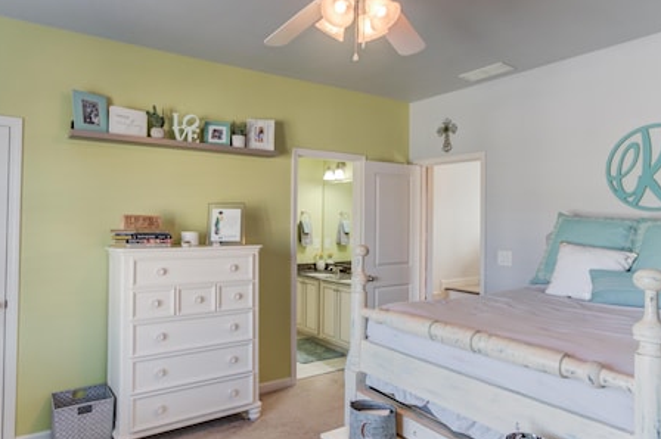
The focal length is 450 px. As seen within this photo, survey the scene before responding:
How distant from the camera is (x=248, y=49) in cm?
314

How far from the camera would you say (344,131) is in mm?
4138

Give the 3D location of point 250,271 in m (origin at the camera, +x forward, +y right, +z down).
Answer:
(3.11, -0.56, 0.36)

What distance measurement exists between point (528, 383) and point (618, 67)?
2.55 metres

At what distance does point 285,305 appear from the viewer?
376 cm

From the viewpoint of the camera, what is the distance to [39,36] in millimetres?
2757

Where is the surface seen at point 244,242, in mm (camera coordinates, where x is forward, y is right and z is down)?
(3321, -639, 168)

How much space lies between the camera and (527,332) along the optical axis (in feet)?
5.87

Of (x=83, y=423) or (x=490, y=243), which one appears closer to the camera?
(x=83, y=423)

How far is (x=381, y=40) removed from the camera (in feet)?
9.90

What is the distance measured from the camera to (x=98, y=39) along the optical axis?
2.95 meters

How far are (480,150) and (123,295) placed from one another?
3.02 metres

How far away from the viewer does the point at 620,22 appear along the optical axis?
270 centimetres

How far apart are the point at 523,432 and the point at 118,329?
7.47 feet

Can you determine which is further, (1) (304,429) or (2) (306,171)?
(2) (306,171)

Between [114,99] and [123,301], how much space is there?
4.49 feet

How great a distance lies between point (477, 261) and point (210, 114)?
11.2 feet

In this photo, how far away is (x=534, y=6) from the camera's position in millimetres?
2500

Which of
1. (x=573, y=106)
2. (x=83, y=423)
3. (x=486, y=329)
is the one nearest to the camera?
(x=486, y=329)

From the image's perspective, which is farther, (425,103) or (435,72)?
(425,103)

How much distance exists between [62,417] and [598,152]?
3.79 meters

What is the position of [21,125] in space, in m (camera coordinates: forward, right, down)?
(2.70, -1.88, -0.57)

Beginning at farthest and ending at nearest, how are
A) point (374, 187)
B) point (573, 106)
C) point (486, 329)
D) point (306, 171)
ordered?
point (306, 171), point (374, 187), point (573, 106), point (486, 329)
